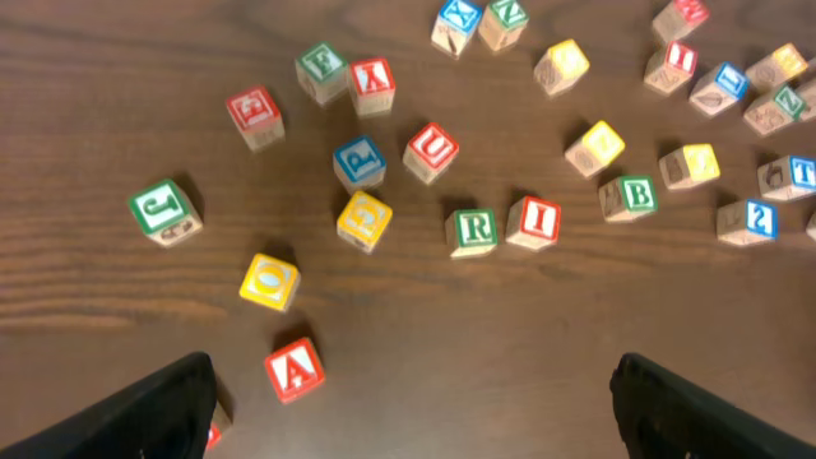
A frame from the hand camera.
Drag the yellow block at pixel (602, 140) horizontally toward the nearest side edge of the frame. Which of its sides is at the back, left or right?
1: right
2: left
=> 2: left
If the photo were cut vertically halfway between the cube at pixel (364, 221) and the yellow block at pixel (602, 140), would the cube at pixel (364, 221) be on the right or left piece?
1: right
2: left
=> 2: left
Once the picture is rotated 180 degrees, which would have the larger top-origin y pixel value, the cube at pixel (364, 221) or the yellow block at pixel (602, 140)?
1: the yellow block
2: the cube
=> 1: the yellow block
